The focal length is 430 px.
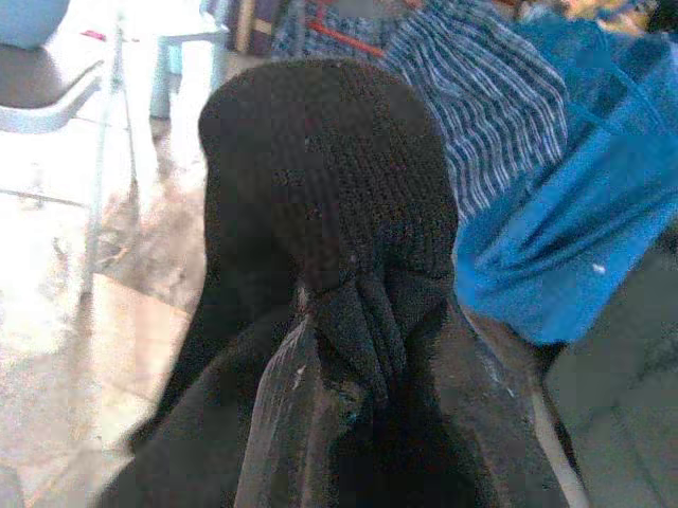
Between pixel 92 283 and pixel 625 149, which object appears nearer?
pixel 625 149

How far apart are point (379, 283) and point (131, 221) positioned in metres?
1.12

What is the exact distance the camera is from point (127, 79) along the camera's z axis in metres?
0.92

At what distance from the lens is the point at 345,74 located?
0.240 feet

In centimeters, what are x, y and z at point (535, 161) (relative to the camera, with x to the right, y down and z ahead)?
(25.7, -12.7, 56.6)

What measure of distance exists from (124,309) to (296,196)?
3.095 ft

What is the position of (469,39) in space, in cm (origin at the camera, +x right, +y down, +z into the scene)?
(15.7, -26.6, 52.1)

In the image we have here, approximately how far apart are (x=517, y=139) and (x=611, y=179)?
29.7 cm

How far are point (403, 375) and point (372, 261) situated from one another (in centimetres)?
1.7

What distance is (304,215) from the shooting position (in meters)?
0.07

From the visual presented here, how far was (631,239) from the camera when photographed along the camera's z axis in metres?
0.76

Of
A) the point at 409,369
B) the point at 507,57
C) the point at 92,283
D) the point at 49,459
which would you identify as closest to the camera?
the point at 409,369

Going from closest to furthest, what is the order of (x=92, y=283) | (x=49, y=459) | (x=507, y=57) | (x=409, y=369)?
(x=409, y=369), (x=507, y=57), (x=49, y=459), (x=92, y=283)

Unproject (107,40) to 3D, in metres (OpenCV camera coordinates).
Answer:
(-0.419, -0.390, 0.767)

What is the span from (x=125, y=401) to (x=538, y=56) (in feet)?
2.77

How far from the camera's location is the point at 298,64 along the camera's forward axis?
7.4cm

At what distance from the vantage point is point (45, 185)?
3.406ft

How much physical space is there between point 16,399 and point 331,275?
0.89 metres

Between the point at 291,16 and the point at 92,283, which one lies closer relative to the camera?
the point at 291,16

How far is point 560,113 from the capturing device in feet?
1.72

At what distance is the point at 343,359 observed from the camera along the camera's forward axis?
0.06 m

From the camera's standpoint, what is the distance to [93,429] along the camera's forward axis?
0.73 metres

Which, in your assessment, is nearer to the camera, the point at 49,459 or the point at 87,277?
the point at 49,459
